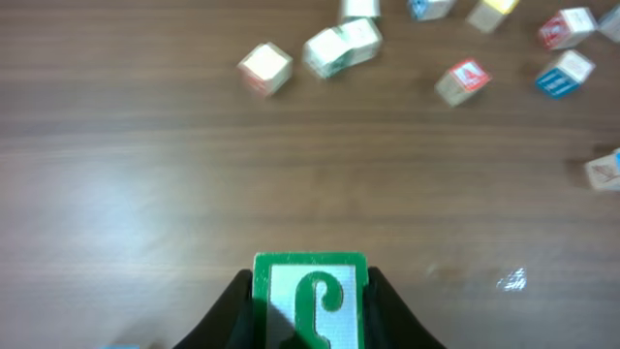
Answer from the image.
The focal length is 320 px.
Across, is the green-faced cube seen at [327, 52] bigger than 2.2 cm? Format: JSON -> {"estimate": true}
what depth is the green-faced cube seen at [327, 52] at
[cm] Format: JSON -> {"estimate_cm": 29.8}
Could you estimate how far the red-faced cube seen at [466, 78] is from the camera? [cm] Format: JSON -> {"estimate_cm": 30.3}
